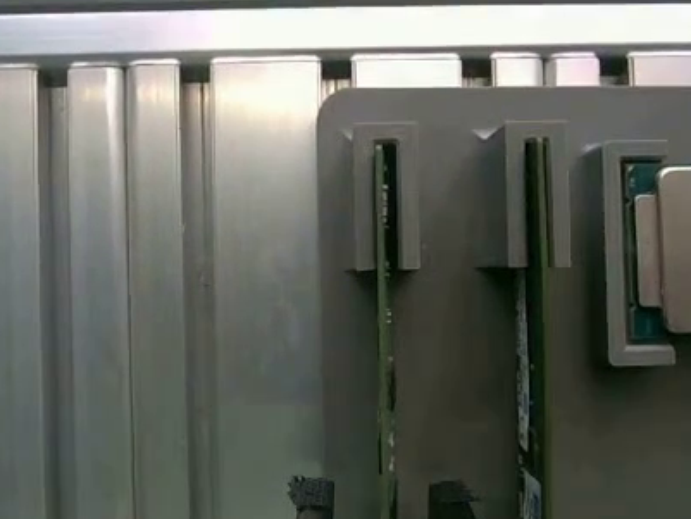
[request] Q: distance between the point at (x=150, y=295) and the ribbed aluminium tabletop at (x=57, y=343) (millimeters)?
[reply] Going straight from the point at (x=150, y=295) to the ribbed aluminium tabletop at (x=57, y=343) covers 29 millimeters.
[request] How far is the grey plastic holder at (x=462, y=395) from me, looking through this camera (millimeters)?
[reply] The grey plastic holder at (x=462, y=395) lies at roughly 183 millimeters from the camera.
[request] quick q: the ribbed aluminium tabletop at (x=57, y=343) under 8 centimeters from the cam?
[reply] no
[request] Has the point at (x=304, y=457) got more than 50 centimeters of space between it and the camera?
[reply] no
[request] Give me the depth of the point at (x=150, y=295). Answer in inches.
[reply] The camera sees the point at (x=150, y=295) at a depth of 7.4 inches.
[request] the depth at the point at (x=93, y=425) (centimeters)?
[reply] From the viewpoint of this photo, the point at (x=93, y=425) is 18.7 centimeters away.
